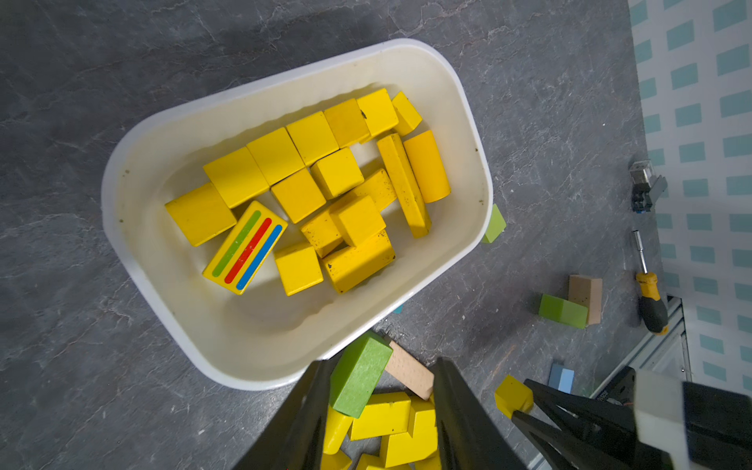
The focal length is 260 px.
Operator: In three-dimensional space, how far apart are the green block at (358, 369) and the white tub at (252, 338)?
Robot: roughly 8.9 centimeters
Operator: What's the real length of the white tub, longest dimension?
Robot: roughly 24.5 centimeters
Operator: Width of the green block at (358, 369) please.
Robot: roughly 3.8 centimeters
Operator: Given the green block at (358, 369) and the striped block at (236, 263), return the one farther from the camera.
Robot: the green block
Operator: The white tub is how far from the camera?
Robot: roughly 19.5 centimeters
